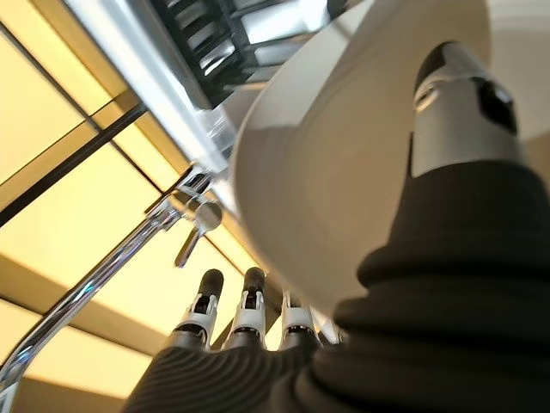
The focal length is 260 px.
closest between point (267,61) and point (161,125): point (267,61)
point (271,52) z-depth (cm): 29.6
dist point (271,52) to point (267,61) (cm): 1.0
